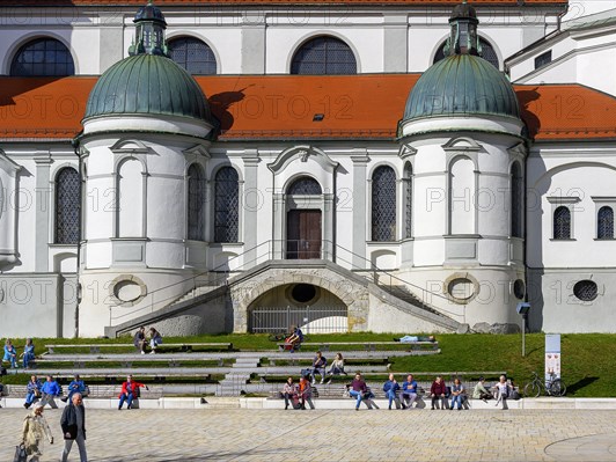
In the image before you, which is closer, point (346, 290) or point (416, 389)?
point (416, 389)

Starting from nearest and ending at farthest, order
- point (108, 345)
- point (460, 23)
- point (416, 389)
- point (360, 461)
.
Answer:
1. point (360, 461)
2. point (416, 389)
3. point (108, 345)
4. point (460, 23)

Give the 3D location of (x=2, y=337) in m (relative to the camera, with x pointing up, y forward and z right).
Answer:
(-4.36, 53.63, -12.50)

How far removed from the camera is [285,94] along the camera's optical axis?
186 feet

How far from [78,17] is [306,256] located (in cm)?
1683

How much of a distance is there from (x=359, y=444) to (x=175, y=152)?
26788 mm

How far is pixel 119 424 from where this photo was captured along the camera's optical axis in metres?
32.2

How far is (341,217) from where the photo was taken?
5391cm

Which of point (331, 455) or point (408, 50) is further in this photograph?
point (408, 50)

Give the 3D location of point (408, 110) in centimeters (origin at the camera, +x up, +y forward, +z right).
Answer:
(484, 5262, 403)

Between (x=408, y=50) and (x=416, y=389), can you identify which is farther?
(x=408, y=50)

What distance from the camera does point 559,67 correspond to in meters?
57.4

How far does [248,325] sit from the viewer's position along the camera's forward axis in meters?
50.8

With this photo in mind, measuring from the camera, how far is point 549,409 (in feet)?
120

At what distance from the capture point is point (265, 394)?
128 ft

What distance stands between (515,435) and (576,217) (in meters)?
26.0

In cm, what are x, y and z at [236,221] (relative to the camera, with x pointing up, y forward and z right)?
(38, 5438, -296)

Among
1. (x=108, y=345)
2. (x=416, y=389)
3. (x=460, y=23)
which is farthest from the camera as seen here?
(x=460, y=23)

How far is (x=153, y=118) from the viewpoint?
5181 centimetres

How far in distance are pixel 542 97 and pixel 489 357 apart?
17.1m

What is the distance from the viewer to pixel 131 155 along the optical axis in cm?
5159

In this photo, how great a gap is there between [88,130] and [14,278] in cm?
712

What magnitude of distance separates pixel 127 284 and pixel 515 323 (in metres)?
15.3
